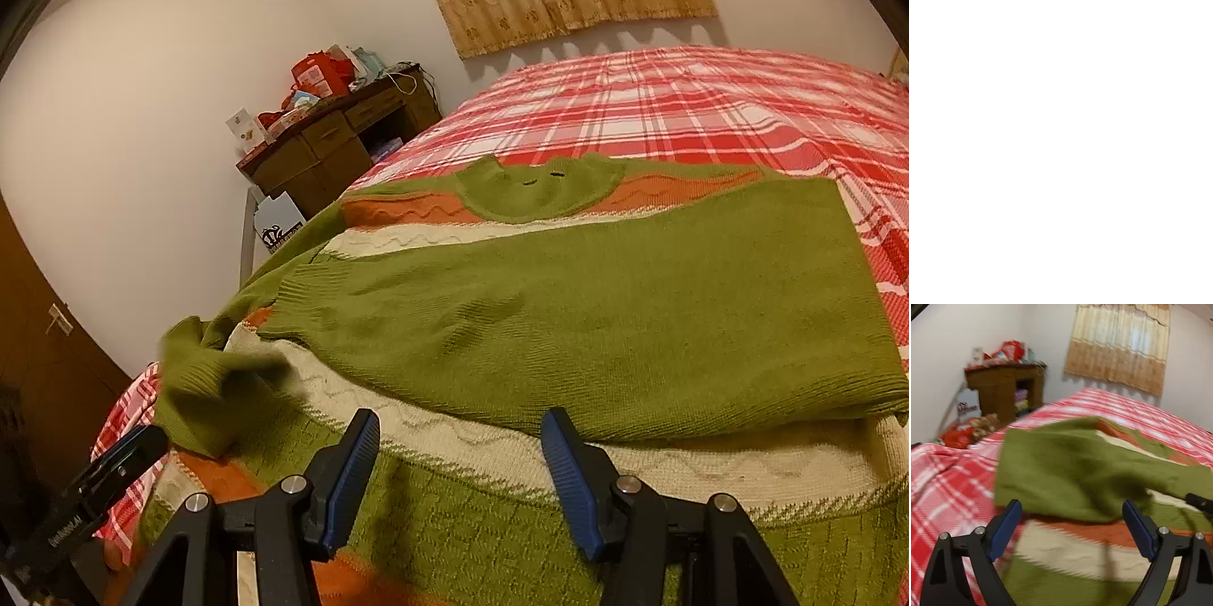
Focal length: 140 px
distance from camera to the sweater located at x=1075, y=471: 15.7 cm
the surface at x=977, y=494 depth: 15.2 cm
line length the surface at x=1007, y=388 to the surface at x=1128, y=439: 139.4 cm
